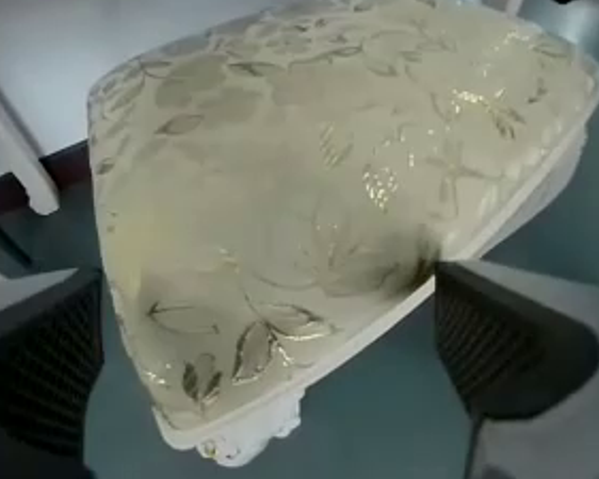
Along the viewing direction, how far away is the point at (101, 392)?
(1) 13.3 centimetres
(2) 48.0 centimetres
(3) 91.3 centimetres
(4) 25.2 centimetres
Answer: 2
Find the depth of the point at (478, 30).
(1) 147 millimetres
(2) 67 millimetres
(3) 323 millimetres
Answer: 1
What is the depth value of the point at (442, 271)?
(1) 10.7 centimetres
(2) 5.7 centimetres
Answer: 1
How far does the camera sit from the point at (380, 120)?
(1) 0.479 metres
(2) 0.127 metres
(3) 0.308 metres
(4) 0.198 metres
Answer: 2
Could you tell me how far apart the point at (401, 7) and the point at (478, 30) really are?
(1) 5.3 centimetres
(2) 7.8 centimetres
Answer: 1
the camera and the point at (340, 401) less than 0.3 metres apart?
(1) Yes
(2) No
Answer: 2
